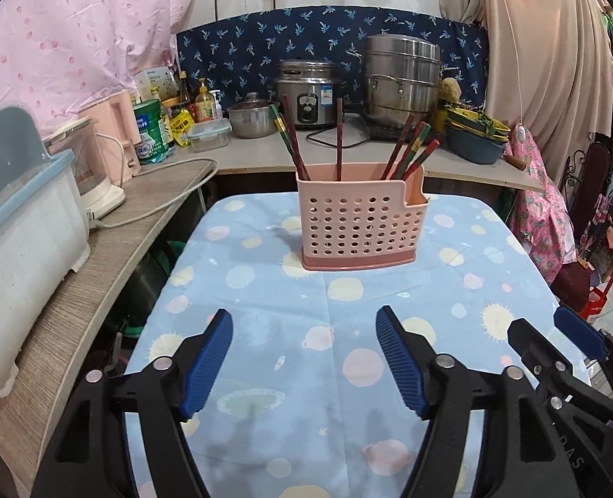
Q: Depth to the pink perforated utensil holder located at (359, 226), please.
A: roughly 0.342 m
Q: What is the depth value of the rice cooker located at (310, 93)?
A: roughly 0.755 m
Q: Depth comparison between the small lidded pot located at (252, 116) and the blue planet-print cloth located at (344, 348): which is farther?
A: the small lidded pot
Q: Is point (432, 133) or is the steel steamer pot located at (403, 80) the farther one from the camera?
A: point (432, 133)
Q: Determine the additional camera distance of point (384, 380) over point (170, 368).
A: roughly 0.186 m
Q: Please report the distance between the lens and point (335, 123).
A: roughly 0.874 m
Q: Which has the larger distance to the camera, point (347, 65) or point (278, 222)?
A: point (347, 65)
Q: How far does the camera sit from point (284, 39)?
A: roughly 0.825 m
